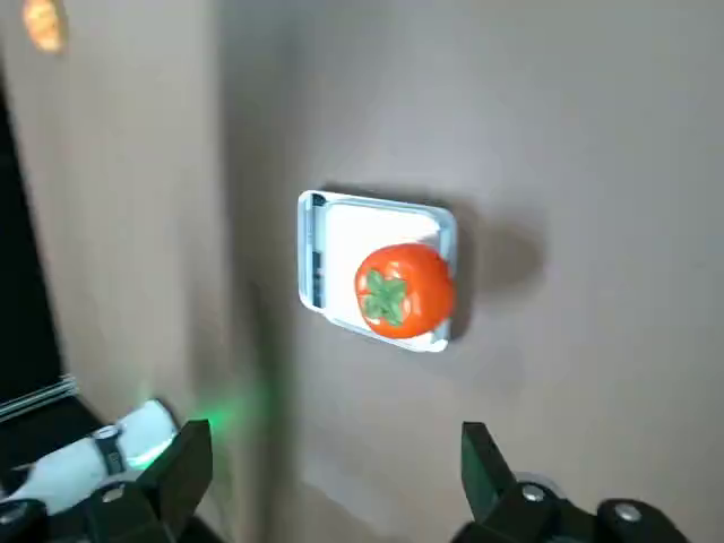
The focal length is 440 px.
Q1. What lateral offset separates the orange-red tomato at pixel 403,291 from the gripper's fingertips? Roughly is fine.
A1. Right 39 mm

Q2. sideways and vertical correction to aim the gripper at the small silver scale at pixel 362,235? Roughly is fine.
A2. Right 6 mm and up 59 mm

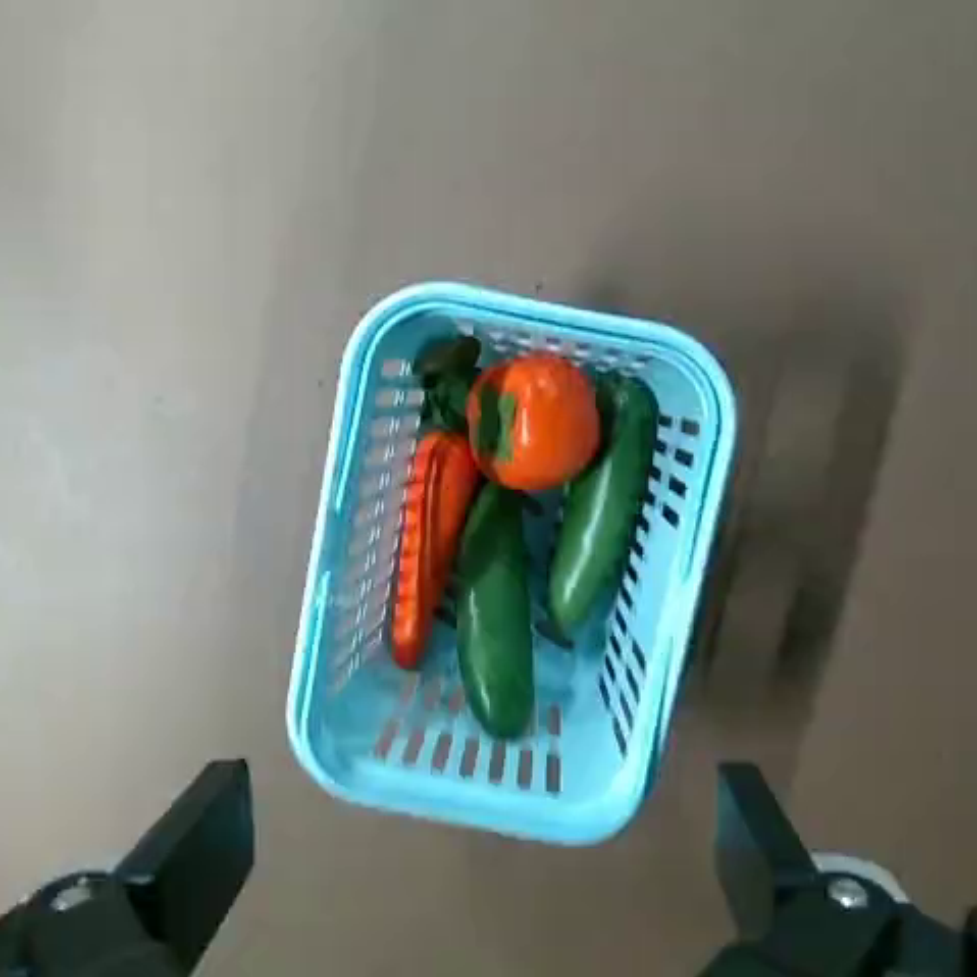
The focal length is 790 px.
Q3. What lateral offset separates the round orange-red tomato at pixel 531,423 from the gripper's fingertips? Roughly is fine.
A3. Right 6 mm

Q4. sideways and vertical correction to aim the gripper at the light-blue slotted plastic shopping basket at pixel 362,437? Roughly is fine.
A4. Left 80 mm and up 54 mm

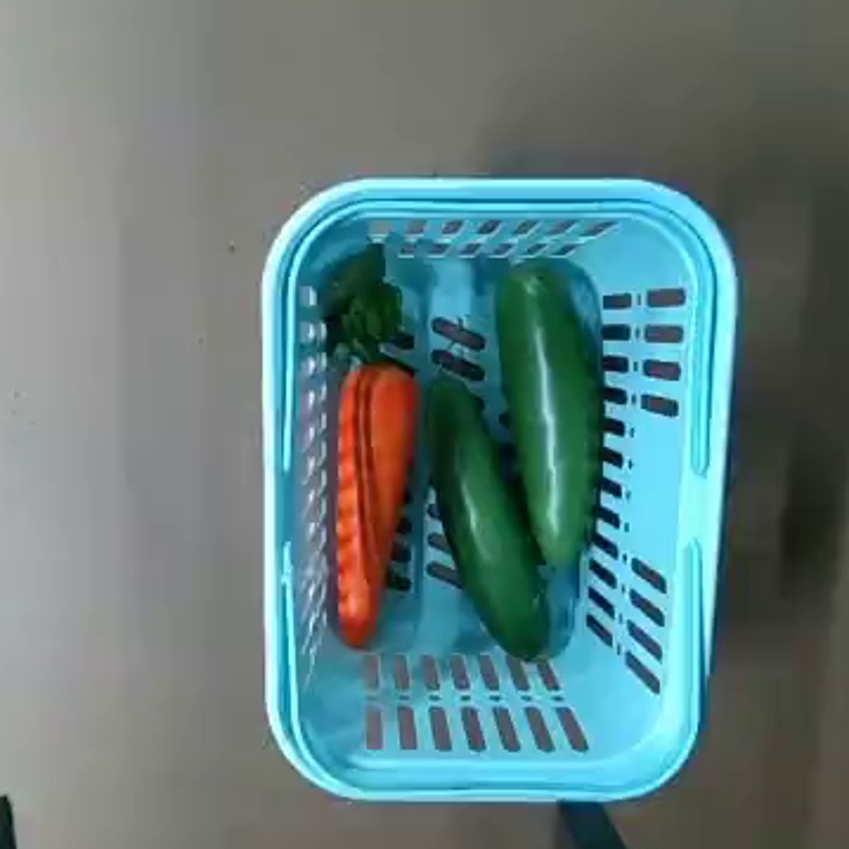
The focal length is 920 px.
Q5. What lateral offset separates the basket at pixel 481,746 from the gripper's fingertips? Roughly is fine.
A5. Right 76 mm

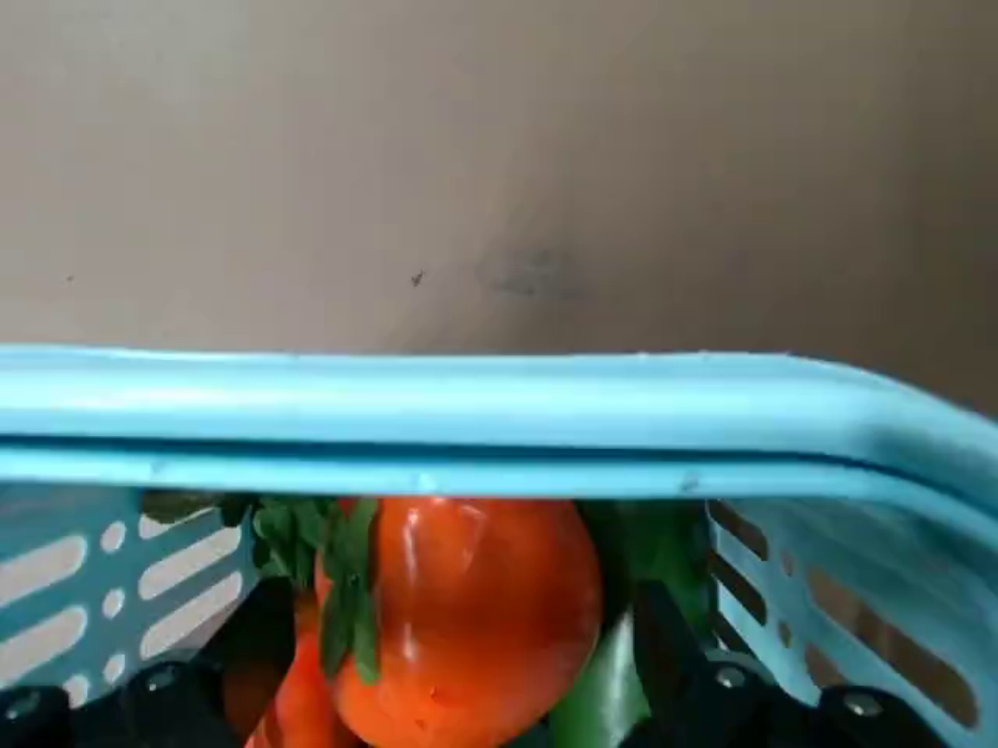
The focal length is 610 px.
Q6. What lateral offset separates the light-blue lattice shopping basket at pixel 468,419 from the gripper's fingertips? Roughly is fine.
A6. Right 5 mm

